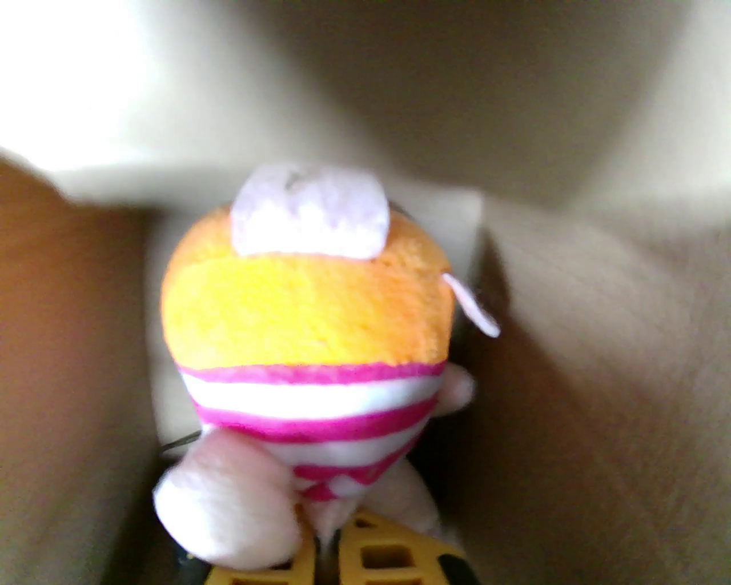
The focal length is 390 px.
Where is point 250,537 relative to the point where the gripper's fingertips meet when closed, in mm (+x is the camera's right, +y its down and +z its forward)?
(-16, -7, -34)

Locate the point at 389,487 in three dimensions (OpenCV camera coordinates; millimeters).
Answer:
(16, 49, 88)

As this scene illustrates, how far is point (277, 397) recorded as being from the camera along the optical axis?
0.07m

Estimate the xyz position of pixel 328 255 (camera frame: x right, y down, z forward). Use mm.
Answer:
(0, -8, 72)

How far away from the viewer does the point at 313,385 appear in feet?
0.23

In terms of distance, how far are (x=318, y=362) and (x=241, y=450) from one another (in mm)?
22

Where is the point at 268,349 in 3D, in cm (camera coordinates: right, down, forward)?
(-1.1, 1.0, 7.0)

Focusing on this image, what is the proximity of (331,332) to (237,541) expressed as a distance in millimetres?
42

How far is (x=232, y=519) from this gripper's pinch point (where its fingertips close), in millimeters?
40

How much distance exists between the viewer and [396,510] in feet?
0.28

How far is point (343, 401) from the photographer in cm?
7.0

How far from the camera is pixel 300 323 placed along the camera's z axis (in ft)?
0.23

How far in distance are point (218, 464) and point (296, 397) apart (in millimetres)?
19

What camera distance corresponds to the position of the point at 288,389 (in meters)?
0.07

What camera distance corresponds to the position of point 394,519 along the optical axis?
8.5cm

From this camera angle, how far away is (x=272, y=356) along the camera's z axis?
0.07 metres

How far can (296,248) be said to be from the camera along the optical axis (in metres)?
0.07

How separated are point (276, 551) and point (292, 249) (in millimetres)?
57

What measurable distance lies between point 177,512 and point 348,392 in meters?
0.04

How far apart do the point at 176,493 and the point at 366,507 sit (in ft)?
0.16
